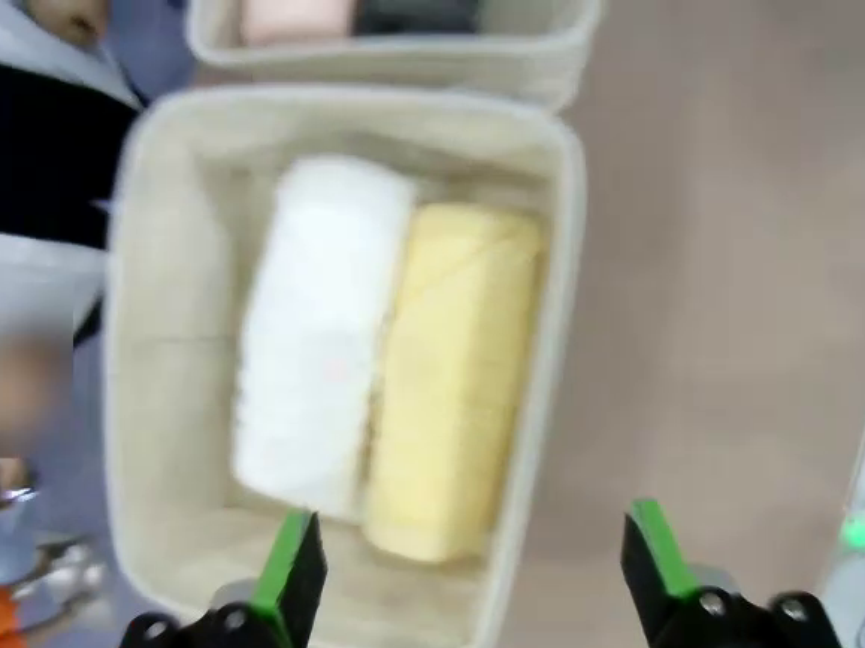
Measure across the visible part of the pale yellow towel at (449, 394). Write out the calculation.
Real size ≈ 21.1 cm
Edge pixels: (418, 560), (485, 206)
Apparent size = sqrt((485 - 418)^2 + (560 - 206)^2) = 360 px
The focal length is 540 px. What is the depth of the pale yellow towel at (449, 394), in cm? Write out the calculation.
Distance = focal length * real size / apparent size = 540 * 21.1 / 360 = 31.6 cm
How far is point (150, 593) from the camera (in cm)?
25.8
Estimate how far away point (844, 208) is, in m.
0.339
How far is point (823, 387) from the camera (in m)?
0.366
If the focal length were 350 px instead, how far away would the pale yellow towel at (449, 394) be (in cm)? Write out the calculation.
Distance = focal length * real size / apparent size = 350 * 21.1 / 360 = 20.5 cm
